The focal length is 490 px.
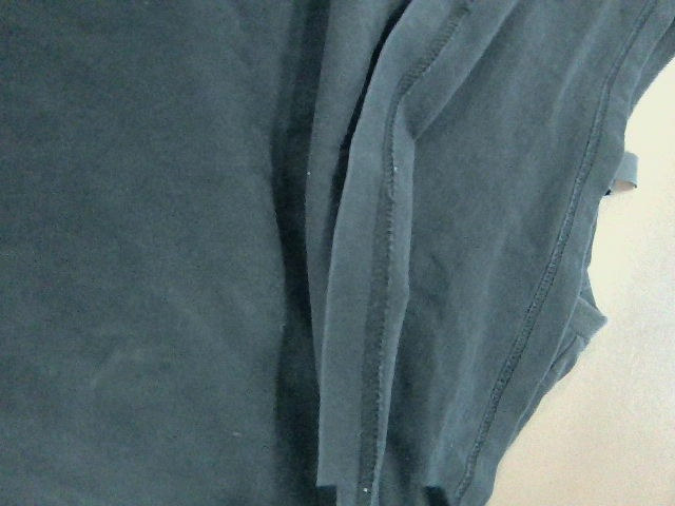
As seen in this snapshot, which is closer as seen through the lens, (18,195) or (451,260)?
(18,195)

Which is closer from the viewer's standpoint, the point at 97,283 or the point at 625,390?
the point at 97,283

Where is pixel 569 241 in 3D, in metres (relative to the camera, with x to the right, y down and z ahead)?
(0.114, -0.005, 0.241)

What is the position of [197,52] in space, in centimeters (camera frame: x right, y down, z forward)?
(-5.2, -7.4, 18.0)

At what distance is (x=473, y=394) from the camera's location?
0.757 ft

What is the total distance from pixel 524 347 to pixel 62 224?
0.20m

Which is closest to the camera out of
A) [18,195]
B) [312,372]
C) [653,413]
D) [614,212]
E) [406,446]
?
[18,195]

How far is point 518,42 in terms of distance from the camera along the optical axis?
231 mm

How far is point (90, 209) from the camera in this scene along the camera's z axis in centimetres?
16.5

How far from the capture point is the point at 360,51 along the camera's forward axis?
194 mm

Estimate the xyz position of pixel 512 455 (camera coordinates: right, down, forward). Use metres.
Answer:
(0.088, 0.104, 0.248)

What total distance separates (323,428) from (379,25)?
0.16 metres

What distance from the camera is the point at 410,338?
216 mm

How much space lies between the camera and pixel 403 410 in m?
0.21

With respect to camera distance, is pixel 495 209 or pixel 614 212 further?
pixel 614 212

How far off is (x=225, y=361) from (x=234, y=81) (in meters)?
0.10

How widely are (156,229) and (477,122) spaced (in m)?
0.15

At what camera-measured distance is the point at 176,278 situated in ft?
0.57

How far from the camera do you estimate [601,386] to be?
0.27m

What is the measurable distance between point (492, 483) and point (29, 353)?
0.21 metres

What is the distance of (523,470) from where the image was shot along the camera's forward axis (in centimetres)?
25.1

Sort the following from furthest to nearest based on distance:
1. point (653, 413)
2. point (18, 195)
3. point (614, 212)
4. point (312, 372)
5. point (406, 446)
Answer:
1. point (653, 413)
2. point (614, 212)
3. point (406, 446)
4. point (312, 372)
5. point (18, 195)

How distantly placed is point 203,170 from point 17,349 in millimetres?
84
